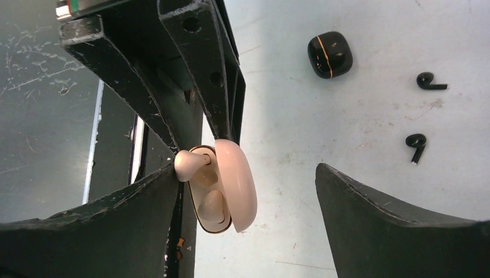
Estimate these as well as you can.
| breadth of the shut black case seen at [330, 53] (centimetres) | 4.5 |
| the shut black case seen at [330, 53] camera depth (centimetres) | 27.6 |
